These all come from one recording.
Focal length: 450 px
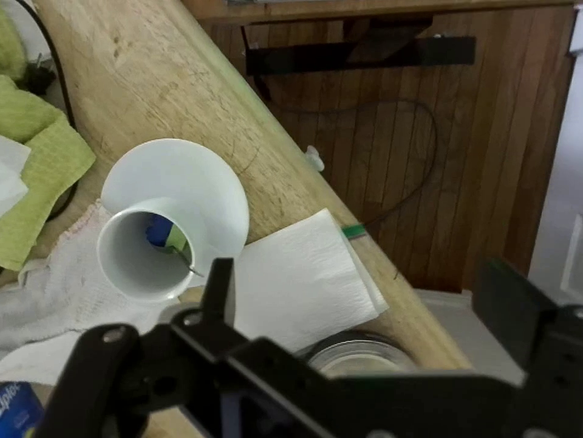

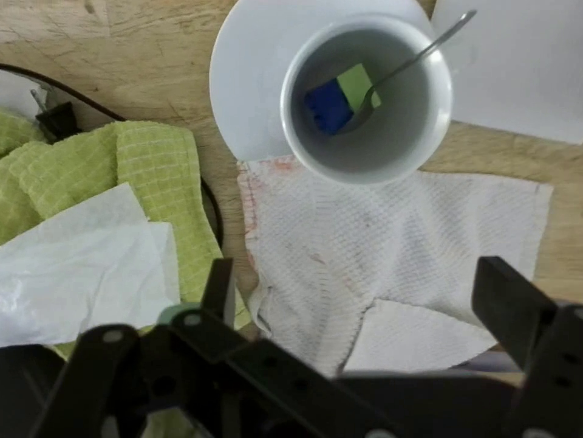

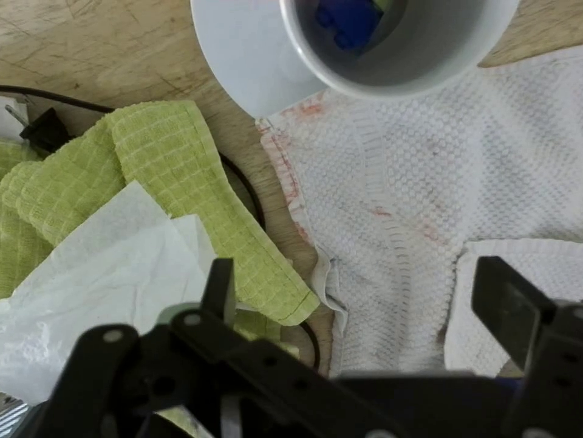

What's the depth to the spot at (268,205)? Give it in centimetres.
32.1 centimetres.
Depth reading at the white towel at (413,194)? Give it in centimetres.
27.7 centimetres.
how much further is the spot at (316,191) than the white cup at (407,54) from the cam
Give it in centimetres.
8.6 centimetres.
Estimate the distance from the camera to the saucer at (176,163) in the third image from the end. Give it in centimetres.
48.7 centimetres.
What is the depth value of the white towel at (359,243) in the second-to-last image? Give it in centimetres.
34.2 centimetres.
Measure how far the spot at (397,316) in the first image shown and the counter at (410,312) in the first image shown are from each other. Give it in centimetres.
1.5 centimetres.
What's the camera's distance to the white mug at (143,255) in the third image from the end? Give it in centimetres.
46.8 centimetres.
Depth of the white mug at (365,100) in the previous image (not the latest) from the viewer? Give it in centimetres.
31.0 centimetres.
